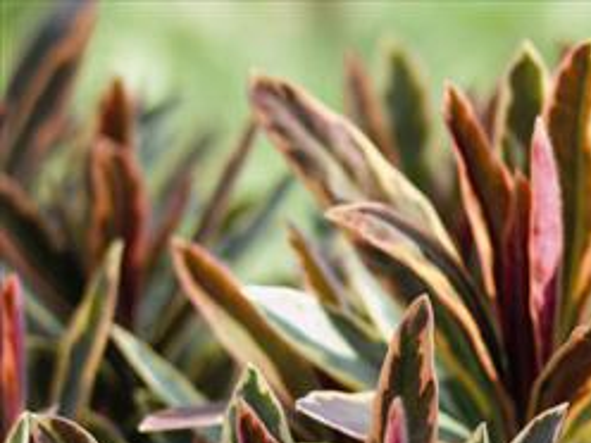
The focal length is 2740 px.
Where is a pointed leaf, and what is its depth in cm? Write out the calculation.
Location: (582, 175)
Endpoints: (577, 322), (580, 44)
Size in the image = √((580 - 577)² + (322 - 44)²) = 278 px
Real size ≈ 5.5 cm
Depth = focal length × real size / size in the image = 2740 × 5.5 / 278 = 54.2 cm
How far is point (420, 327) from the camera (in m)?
0.480
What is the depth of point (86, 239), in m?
0.647
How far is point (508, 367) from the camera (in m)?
0.537
